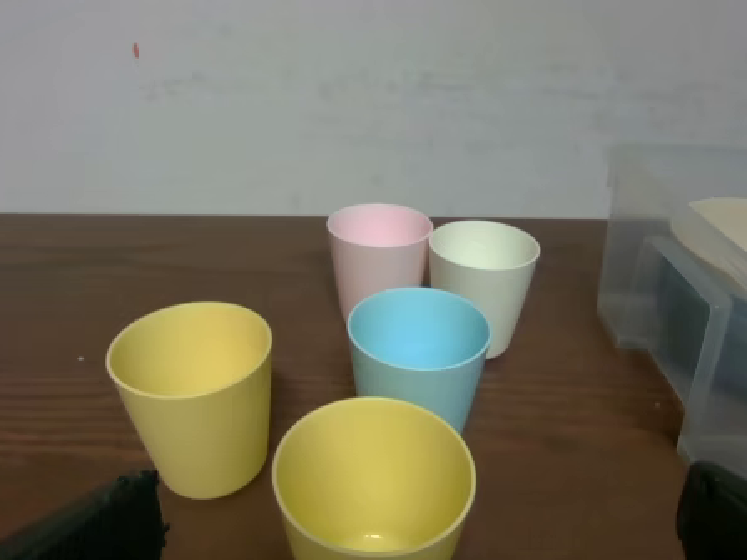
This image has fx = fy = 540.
A hand sweeping in sideways from the right side of the frame would come level with which one first, the blue cup at (418, 331) or the yellow cup at (189, 356)? the blue cup
To tow the yellow cup at (189, 356) farther from the blue cup at (418, 331), which way should the robot drag it, right or left? left
